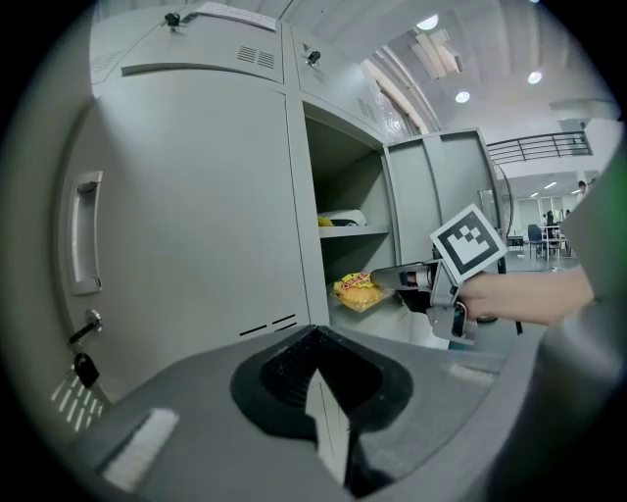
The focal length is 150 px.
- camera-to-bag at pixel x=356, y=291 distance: 9.4 in
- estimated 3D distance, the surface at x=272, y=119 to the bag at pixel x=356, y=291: 11.2 in
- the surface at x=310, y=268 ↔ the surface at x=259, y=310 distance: 3.0 in
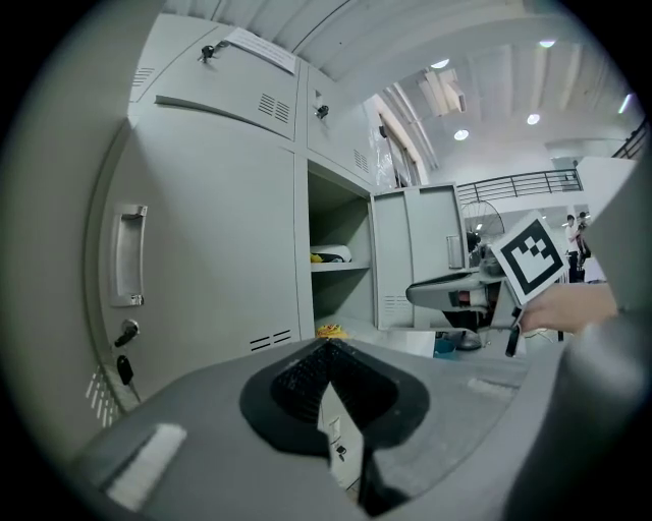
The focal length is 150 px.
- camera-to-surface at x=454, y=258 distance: 13.7 in
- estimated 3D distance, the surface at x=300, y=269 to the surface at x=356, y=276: 13.2 in
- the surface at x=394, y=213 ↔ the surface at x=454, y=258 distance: 8.4 in
